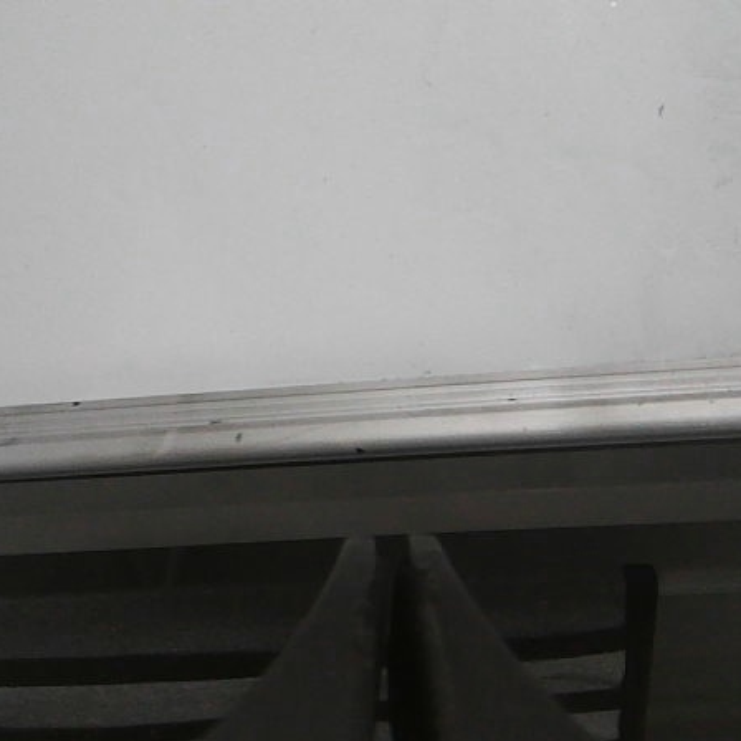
Input: How distant is the rail at 389,424 from the gripper fingertips? Use centimeters. Roughly is fine.
Output: 10 cm
